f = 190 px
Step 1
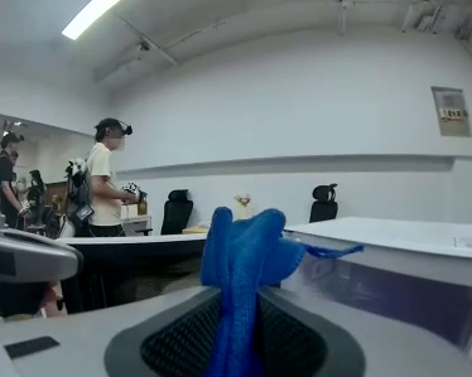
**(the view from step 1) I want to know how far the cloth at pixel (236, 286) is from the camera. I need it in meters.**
0.10

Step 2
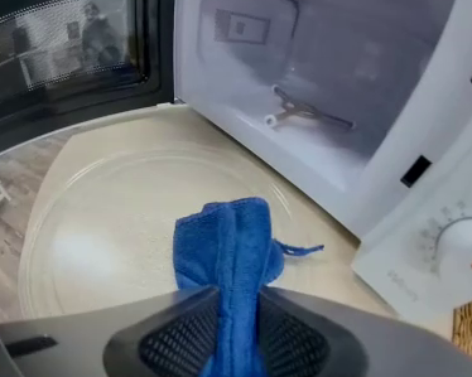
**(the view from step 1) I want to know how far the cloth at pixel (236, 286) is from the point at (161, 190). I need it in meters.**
2.84

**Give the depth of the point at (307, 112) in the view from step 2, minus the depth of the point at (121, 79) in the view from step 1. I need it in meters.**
-2.61

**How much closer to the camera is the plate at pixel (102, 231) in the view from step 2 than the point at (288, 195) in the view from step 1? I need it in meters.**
1.86

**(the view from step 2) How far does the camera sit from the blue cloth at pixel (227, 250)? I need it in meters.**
0.11

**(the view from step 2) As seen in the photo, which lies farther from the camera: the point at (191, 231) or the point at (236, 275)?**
point at (191, 231)

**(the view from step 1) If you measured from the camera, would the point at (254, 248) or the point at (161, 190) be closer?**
point at (254, 248)

